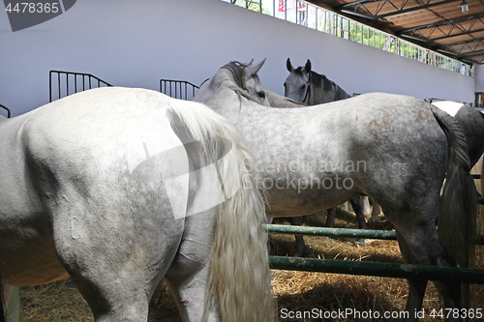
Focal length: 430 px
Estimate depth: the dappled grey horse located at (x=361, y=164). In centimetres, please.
It's 257.6 cm away.

